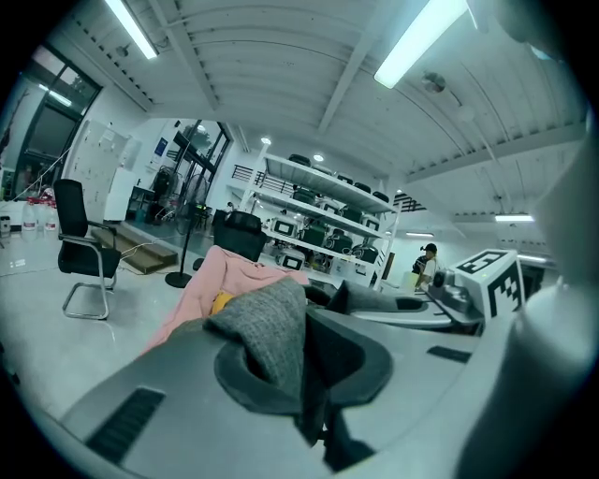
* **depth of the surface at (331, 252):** 168.1cm
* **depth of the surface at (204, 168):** 533.6cm
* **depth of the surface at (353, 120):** 166.5cm
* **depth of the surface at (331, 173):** 186.7cm
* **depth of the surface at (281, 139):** 550.6cm
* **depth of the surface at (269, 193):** 152.5cm
